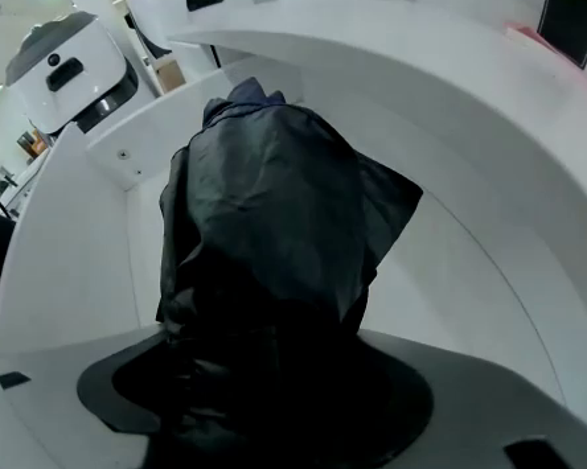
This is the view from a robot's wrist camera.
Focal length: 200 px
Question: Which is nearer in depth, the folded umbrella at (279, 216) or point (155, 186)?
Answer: The folded umbrella at (279, 216) is closer.

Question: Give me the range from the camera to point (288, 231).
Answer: 7.6 cm or so.

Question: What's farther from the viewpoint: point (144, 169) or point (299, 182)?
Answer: Point (144, 169) is deeper.

